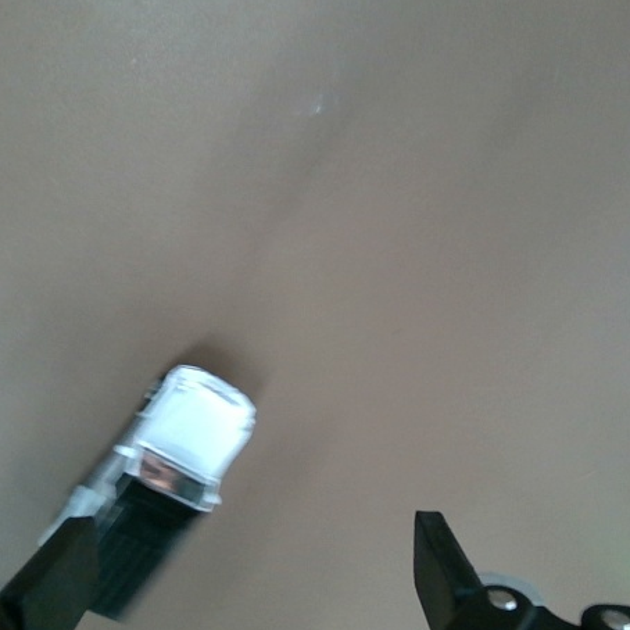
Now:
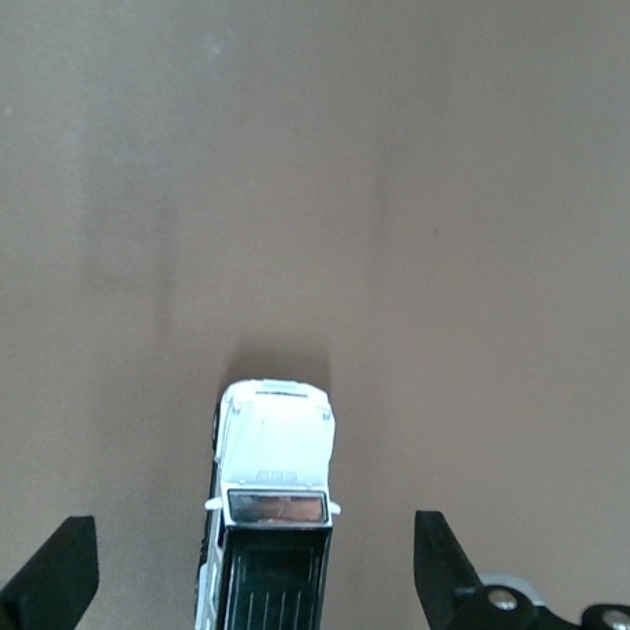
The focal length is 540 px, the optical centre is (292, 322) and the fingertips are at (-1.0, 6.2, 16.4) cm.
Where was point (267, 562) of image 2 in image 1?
[143, 515]
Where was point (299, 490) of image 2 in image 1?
[193, 472]
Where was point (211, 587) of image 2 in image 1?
[88, 511]
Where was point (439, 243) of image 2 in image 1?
[394, 341]
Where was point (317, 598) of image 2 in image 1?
[159, 558]
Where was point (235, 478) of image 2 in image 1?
[154, 440]
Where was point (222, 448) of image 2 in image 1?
[155, 413]
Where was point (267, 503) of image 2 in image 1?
[166, 471]
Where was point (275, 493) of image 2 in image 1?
[175, 466]
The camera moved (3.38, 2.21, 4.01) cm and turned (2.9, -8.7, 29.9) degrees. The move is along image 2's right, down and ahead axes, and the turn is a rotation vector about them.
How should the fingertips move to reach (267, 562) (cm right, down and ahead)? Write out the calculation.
In image 1: (143, 515)
Lens distortion: small
Corrected for the turn = (143, 515) rotated by (-2.9, 8.7, -29.9) degrees = (345, 571)
Parallax in x = 345 - 267 = 78 px
Pixels from centre = 345 - 292 = 53 px
Depth = (focal length * move right - pixels from centre * move ahead) / parallax = (540 * 3.38 - 53 * 4.01) / 78 = (1825.2 - 212.53) / 78 = 1612.67 / 78 = 20.7 cm
Right of the camera = (x - centre x) * depth / focal length = (267 - 292) * 20.7 / 540 = -1.0 cm
Down from the camera = (y - centre y) * depth / focal length = (562 - 322) * 20.7 / 540 = 9.2 cm
From the fingertips = (right, down, depth) - fingertips = (-1.0, 9.2, 20.7) - (-1.0, 6.2, 16.4) = (0.0, 3.0, 4.3) cm
Would closing now pinch that exact spot? no
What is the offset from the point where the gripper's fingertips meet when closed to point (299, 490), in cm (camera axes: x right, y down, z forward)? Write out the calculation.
In image 1: (193, 472)
Lens distortion: small
Corrected for the turn = (193, 472) rotated by (-2.9, 8.7, -29.9) degrees = (367, 509)
Parallax in x = 367 - 299 = 68 px
Pixels from centre = 367 - 292 = 75 px
Depth = (focal length * move right - pixels from centre * move ahead) / parallax = (540 * 3.38 - 75 * 4.01) / 68 = (1825.2 - 300.75) / 68 = 1524.45 / 68 = 22.4 cm
Right of the camera = (x - centre x) * depth / focal length = (299 - 292) * 22.4 / 540 = 0.3 cm
Down from the camera = (y - centre y) * depth / focal length = (490 - 322) * 22.4 / 540 = 7.0 cm
From the fingertips = (right, down, depth) - fingertips = (0.3, 7.0, 22.4) - (-1.0, 6.2, 16.4) = (1.3, 0.8, 6.0) cm
Would closing now pinch that exact spot? no
